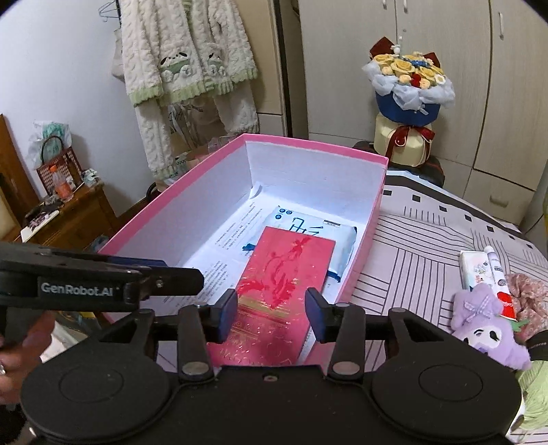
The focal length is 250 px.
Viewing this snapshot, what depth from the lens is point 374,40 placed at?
25.00 inches

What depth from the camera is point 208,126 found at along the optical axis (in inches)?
52.85

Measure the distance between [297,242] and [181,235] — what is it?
5.59 inches

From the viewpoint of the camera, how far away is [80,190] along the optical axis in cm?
90.3

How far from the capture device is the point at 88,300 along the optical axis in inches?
3.51

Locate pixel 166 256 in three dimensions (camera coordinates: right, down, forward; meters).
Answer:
(-0.124, 0.022, 0.288)

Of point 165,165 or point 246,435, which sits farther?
point 165,165

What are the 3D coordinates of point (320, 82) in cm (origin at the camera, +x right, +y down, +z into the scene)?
(19.3, -60.5, 84.5)

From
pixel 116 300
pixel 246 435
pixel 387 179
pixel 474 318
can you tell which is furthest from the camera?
pixel 387 179

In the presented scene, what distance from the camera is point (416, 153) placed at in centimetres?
66.6

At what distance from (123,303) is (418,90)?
28.33 inches

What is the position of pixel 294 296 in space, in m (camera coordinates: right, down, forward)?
(0.026, 0.062, 0.265)

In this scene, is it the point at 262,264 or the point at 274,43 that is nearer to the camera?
the point at 262,264

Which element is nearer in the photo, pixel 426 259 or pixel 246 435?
pixel 246 435

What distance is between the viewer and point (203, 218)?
330 millimetres

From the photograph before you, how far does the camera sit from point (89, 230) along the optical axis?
94.9cm

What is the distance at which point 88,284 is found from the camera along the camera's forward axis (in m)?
0.090

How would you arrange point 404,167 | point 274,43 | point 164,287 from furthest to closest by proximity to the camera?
point 274,43 > point 404,167 > point 164,287

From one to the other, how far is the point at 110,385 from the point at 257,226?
33.0cm

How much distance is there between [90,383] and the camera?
0.042m

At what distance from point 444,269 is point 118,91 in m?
1.641

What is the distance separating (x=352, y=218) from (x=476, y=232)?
231 mm

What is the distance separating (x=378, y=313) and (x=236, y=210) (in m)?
0.253
